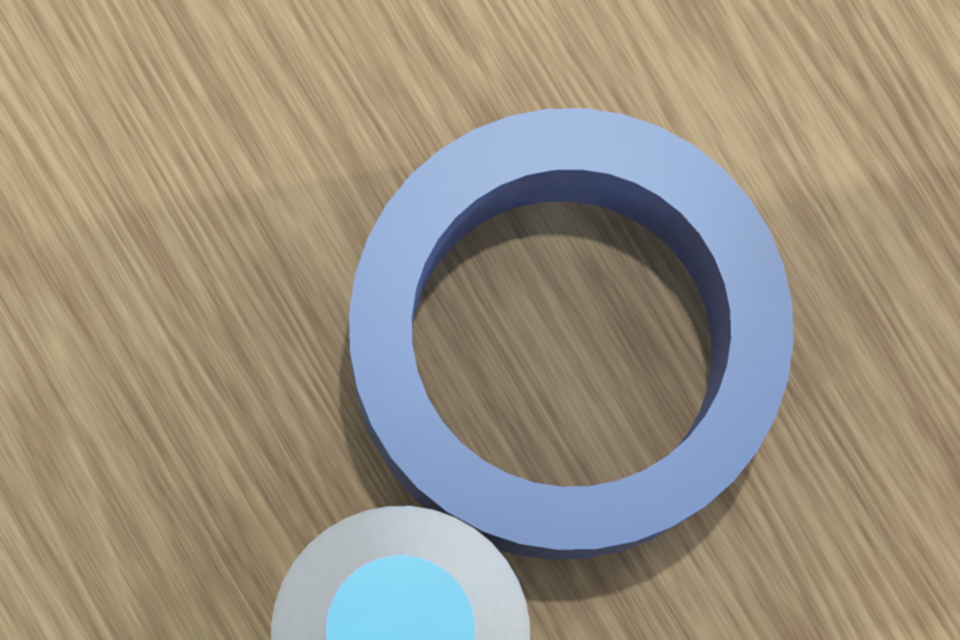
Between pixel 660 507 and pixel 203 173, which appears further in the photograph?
pixel 203 173

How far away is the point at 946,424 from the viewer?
804 mm

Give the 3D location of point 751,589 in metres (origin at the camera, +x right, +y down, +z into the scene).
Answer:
(0.068, 0.067, 0.798)

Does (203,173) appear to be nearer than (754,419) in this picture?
No

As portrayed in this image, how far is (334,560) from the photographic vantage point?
26.63 inches

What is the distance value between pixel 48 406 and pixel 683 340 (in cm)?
16.0

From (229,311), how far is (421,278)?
60 millimetres

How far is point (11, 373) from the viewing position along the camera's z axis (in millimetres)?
800

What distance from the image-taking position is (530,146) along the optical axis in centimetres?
76.2

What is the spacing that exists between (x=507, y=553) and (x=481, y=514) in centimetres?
4.9

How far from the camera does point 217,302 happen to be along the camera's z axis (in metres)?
0.803

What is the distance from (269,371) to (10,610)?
8.7cm

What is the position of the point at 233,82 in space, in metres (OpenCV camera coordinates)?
(-0.063, -0.060, 0.811)

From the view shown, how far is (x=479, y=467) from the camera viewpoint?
0.752 m

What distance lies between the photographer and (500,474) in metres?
0.752

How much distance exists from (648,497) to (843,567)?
0.073m

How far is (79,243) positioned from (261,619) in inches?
4.14

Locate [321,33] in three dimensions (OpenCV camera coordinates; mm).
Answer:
(-40, -73, 813)

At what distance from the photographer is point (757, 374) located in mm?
756

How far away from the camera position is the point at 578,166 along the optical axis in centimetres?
76.1
